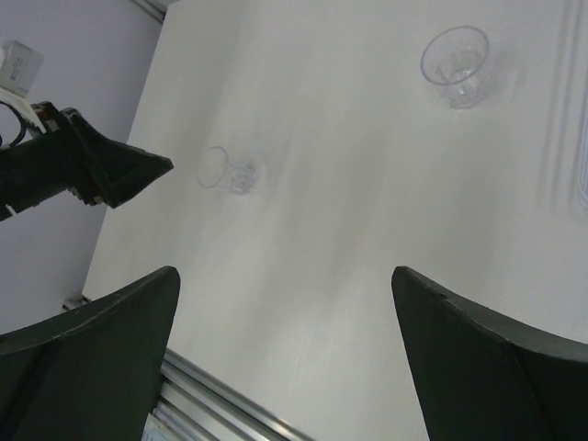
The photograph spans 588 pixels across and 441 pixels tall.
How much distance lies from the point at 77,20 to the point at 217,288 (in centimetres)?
66.0

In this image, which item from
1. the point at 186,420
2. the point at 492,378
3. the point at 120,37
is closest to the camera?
the point at 492,378

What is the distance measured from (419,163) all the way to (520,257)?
147mm

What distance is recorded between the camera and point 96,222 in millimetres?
851

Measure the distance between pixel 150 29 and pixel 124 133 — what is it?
0.27 metres

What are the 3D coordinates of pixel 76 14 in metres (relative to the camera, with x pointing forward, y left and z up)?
(0.751, 0.459, 0.442)

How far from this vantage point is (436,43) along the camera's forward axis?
1.210 ft

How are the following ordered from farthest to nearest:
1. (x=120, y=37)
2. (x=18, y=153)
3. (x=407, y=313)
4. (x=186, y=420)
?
(x=120, y=37) → (x=186, y=420) → (x=18, y=153) → (x=407, y=313)

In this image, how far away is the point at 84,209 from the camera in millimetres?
826

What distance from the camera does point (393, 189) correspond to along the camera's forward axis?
0.43 meters

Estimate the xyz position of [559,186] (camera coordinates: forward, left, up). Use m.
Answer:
(0.340, -0.254, 0.036)

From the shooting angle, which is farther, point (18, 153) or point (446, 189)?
point (446, 189)

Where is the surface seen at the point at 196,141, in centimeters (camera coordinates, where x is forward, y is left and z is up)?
(67.2, 18.3, 15.5)

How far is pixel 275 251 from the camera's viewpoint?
0.51 m

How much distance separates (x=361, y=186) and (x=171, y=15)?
2.232ft

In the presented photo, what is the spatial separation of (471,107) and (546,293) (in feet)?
0.69

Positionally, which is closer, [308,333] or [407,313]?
[407,313]

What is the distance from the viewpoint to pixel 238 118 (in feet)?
2.03

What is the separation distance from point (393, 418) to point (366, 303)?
4.85 inches

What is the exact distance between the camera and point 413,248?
40.5cm

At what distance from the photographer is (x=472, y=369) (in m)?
0.09

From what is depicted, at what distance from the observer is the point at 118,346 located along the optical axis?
0.317 ft

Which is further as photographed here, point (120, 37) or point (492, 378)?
point (120, 37)
